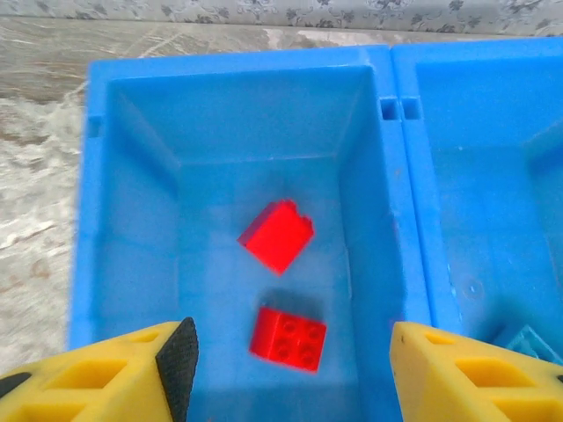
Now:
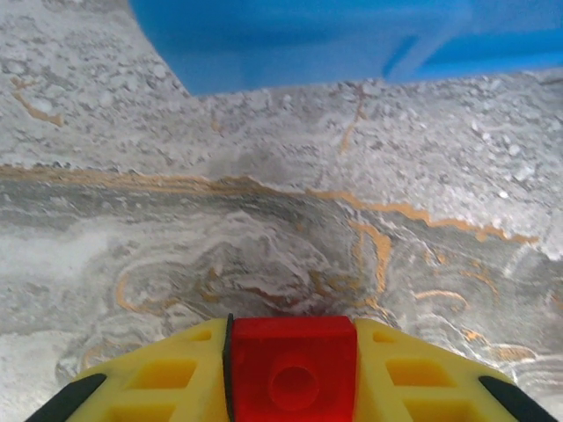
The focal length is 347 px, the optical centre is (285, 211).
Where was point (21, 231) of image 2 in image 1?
out of view
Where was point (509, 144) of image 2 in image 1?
out of view
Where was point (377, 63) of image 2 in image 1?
out of view
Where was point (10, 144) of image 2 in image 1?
out of view
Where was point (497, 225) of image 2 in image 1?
out of view
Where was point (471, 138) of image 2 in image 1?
out of view
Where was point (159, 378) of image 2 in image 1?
on the gripper
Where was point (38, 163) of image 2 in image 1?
out of view
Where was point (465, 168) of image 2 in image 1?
out of view
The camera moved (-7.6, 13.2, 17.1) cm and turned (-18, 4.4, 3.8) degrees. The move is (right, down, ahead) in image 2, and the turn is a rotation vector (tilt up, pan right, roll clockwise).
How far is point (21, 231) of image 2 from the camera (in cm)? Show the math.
Same point in image 1: out of view, so can't triangulate
Estimated depth ≈ 9.3 cm
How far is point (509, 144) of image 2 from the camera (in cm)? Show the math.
Same point in image 1: out of view, so can't triangulate
Estimated depth ≈ 10.1 cm
